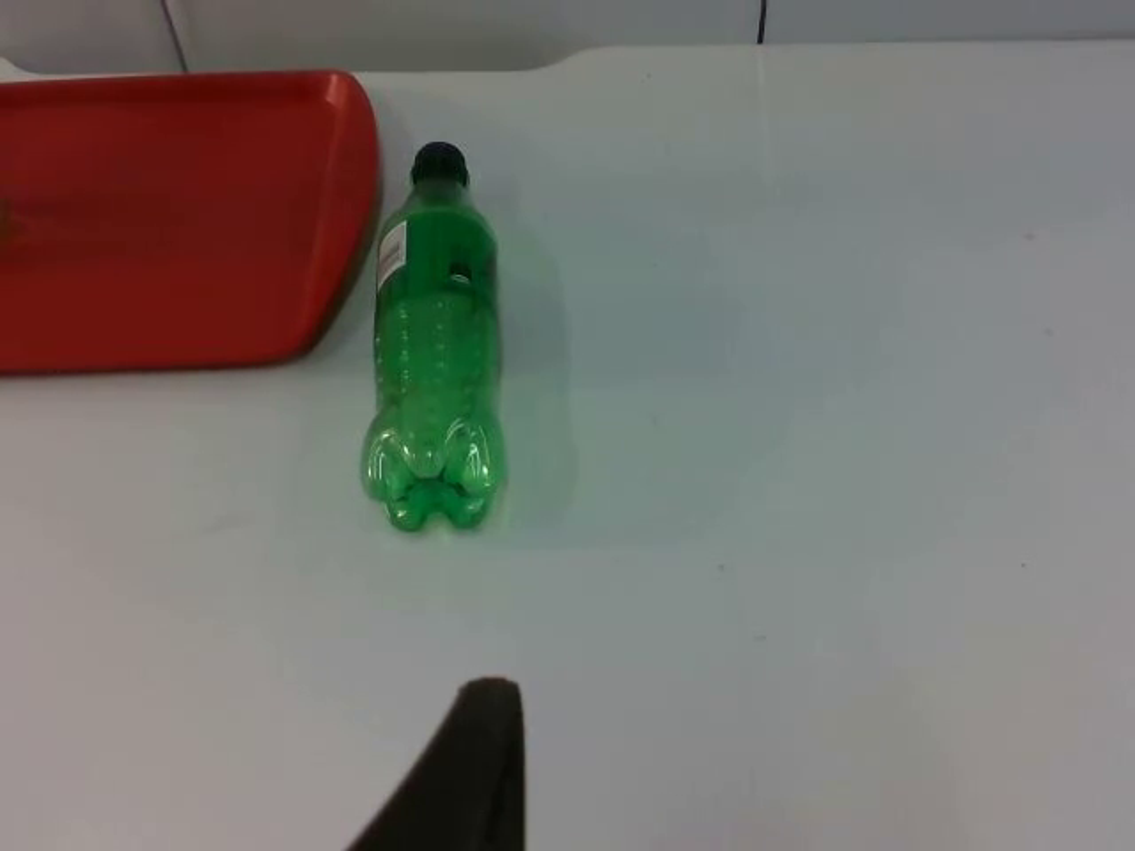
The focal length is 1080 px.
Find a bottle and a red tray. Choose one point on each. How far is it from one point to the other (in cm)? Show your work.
Bottle: pixel (435, 442), depth ≈ 45.1 cm
Red tray: pixel (187, 213), depth ≈ 62.6 cm
Difference in the image plane ≈ 21.1 cm
Depth difference = 62.6 - 45.1 = 17.5 cm
Straight-line distance = √(difference in the image plane² + depth difference²) = √(21.1² + 17.5²) = 27.4 cm
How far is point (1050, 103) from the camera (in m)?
0.670
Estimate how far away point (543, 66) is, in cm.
74.4
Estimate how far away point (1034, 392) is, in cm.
52.0
